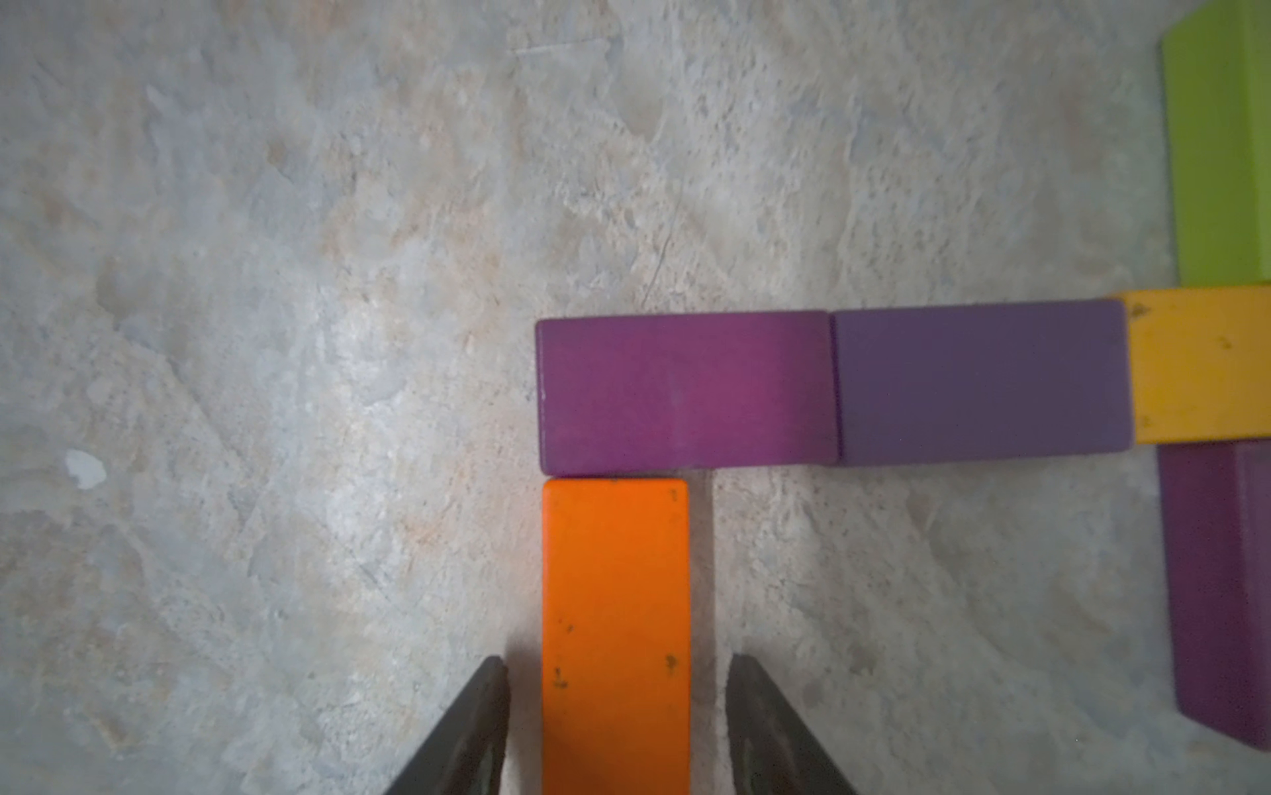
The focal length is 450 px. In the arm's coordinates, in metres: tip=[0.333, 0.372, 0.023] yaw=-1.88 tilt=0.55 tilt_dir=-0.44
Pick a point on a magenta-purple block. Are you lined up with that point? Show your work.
Magenta-purple block: at (687, 392)
Where the gripper would land: (618, 676)
Gap right in the image ≈ 0.013 m
Gap up in the image ≈ 0.056 m
Image right, in the arm's axes = (cos(yaw), sin(yaw)) = (cos(-1.88), sin(-1.88)) = (-0.304, -0.953)
Image up, in the arm's axes = (-sin(yaw), cos(yaw)) = (0.953, -0.304)
Move = gap right × image right + gap up × image up = 0.013 × (-0.304, -0.953) + 0.056 × (0.953, -0.304) = (0.049, -0.029) m
Target = tip + move = (0.333, 0.372) + (0.049, -0.029) = (0.382, 0.343) m
Length of the move = √(0.049² + (-0.029)²) = 0.057 m
Lined up (within 0.02 m)? 0.057 ≥ 0.02, so no
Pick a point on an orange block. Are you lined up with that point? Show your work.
Orange block: at (615, 620)
Where the gripper would land: (618, 676)
Gap right in the image ≈ -0.001 m
Gap up in the image ≈ 0.013 m
Image right, in the arm's axes = (cos(yaw), sin(yaw)) = (cos(-1.88), sin(-1.88)) = (-0.304, -0.953)
Image up, in the arm's axes = (-sin(yaw), cos(yaw)) = (0.953, -0.304)
Move = gap right × image right + gap up × image up = -0.001 × (-0.304, -0.953) + 0.013 × (0.953, -0.304) = (0.013, -0.003) m
Target = tip + move = (0.333, 0.372) + (0.013, -0.003) = (0.346, 0.369) m
Length of the move = √(0.013² + (-0.003)²) = 0.013 m
Lined up (within 0.02 m)? 0.013 < 0.02, so yes
